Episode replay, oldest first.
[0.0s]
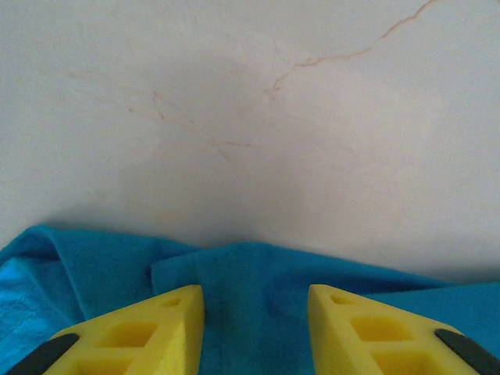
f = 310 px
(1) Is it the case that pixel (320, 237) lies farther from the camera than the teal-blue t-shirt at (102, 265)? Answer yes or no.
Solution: Yes.
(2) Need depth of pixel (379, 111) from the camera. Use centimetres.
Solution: Around 10.1 cm.
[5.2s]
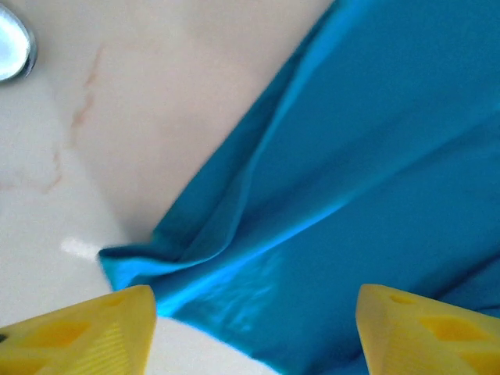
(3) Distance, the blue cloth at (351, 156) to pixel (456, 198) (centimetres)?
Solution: Around 9.3 cm.
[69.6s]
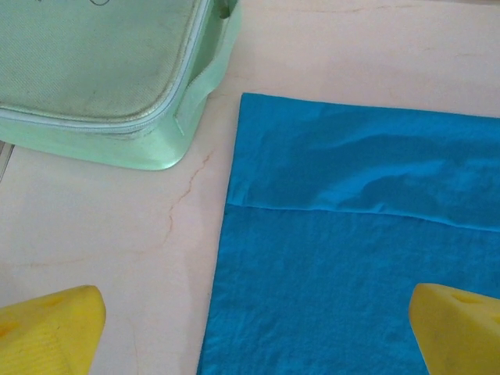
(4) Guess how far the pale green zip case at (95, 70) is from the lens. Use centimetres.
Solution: Around 23.1 cm.
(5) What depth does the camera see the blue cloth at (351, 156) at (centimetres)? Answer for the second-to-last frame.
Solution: Around 20.0 cm.
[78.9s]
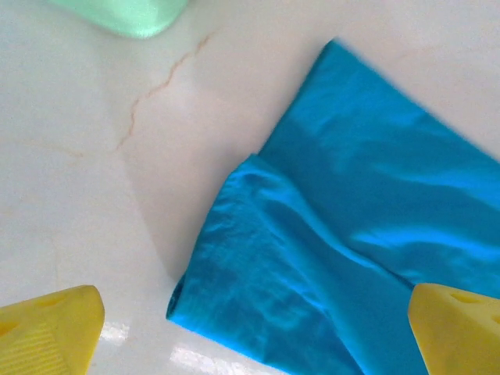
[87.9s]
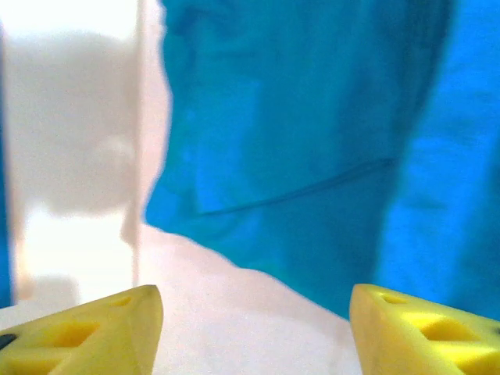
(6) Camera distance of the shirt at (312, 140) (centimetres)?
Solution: Around 17.1 cm.
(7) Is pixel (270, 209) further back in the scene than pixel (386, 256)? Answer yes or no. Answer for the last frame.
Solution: Yes.
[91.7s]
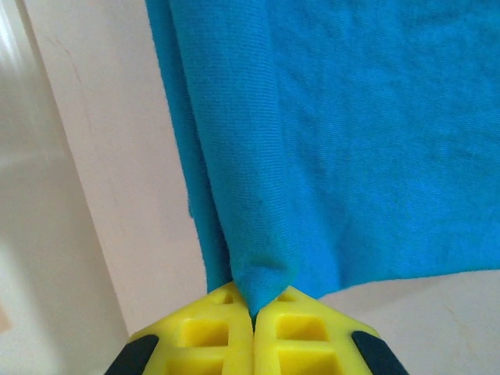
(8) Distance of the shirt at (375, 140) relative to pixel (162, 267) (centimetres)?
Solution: Around 27.0 cm.
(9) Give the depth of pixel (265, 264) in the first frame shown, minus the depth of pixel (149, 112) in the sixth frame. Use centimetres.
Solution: -18.2 cm.
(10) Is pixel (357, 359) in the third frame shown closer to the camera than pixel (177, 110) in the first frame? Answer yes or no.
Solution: No.
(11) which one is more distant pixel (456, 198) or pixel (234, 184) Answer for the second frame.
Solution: Pixel (456, 198).
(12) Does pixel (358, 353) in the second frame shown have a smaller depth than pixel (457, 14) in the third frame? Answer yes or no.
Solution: Yes.
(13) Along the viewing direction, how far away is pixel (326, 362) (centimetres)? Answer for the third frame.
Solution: Around 24.5 cm.
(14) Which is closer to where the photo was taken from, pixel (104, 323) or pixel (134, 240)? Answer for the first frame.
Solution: Pixel (104, 323).
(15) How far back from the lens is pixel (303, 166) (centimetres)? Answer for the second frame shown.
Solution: Around 19.4 cm.
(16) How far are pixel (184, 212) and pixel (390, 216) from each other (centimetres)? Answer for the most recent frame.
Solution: Around 18.9 cm.
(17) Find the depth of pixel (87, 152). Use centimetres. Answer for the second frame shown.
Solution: Around 17.0 cm.
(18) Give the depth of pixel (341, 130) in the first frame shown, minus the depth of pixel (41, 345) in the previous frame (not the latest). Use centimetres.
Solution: 3.9 cm.
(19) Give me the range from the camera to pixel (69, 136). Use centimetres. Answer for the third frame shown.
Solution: Around 23.7 cm.
